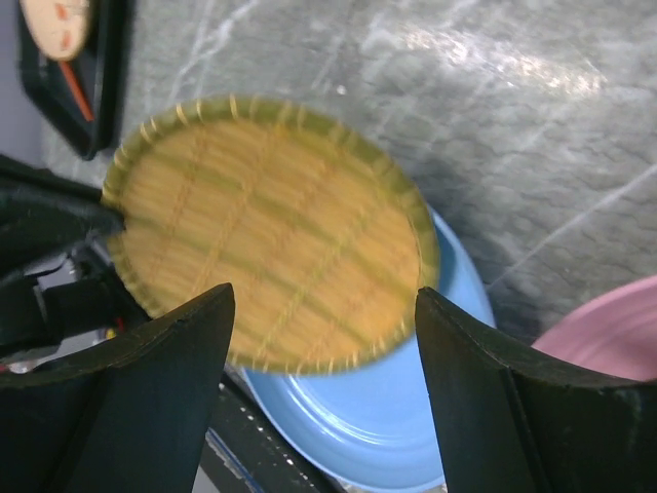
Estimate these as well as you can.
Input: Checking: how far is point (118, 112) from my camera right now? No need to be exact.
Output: Its depth is about 42 centimeters.
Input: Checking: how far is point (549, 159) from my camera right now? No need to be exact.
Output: Its depth is about 18 centimeters.
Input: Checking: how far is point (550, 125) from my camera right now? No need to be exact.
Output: Its depth is about 17 centimeters.
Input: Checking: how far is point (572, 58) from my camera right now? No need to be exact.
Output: Its depth is about 17 centimeters.
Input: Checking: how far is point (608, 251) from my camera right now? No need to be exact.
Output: Its depth is about 17 centimeters.
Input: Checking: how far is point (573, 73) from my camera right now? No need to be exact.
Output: Its depth is about 17 centimeters.
